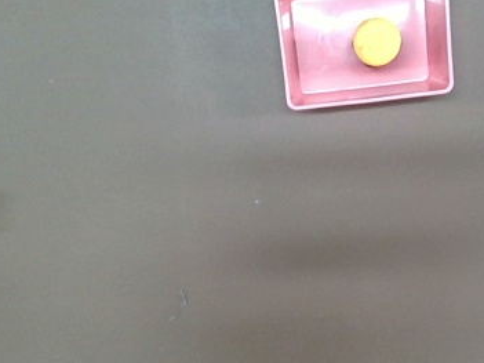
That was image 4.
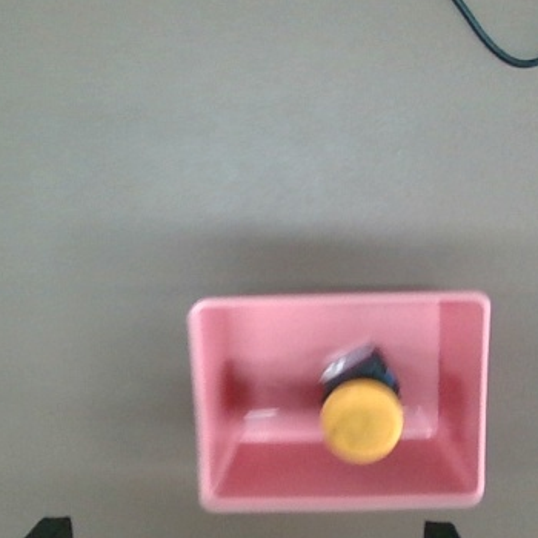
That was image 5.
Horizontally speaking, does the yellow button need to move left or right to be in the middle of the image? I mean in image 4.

Left.

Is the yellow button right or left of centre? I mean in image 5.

Right.

